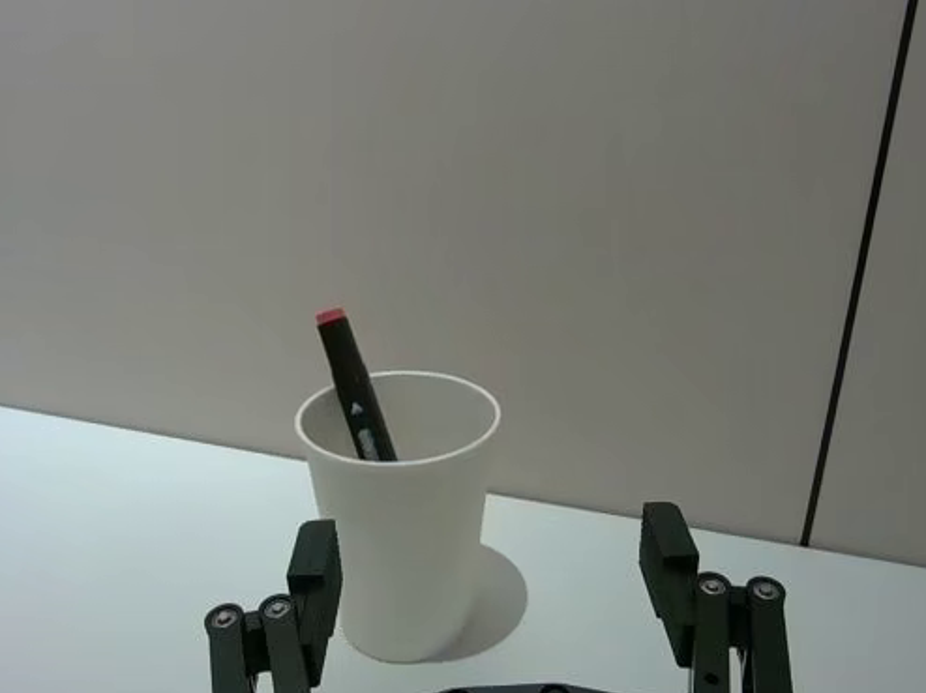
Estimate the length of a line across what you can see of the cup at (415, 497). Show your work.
Actual size ≈ 12.8 cm
Endpoints: (387, 372), (449, 643)
Apparent size = √((449 − 387)² + (643 − 372)²) = 278 px
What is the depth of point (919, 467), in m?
0.381
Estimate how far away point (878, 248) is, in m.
0.347
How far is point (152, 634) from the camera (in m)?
0.355
